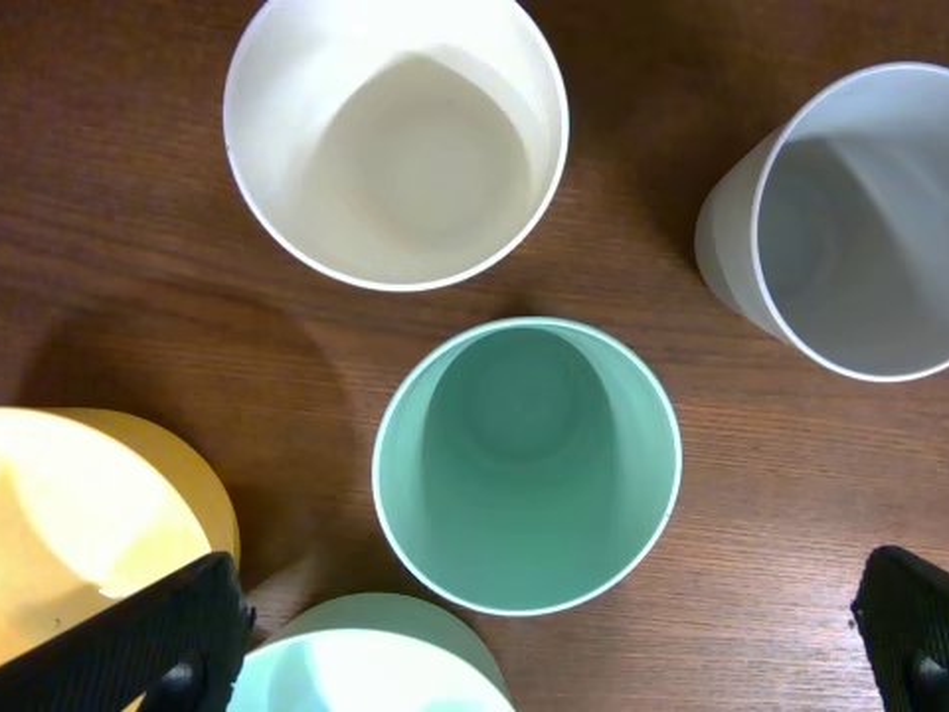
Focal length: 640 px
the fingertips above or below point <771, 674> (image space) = above
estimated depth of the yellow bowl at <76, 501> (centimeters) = 23.5
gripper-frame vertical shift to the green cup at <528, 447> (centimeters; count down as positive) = +6.5
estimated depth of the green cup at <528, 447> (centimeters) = 24.3
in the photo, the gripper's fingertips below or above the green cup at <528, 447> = below
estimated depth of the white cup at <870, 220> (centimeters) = 22.1
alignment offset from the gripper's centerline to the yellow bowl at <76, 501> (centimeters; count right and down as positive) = -17.8, +7.9
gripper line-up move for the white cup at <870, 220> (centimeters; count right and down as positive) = +10.8, -1.8
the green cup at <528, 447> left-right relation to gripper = left
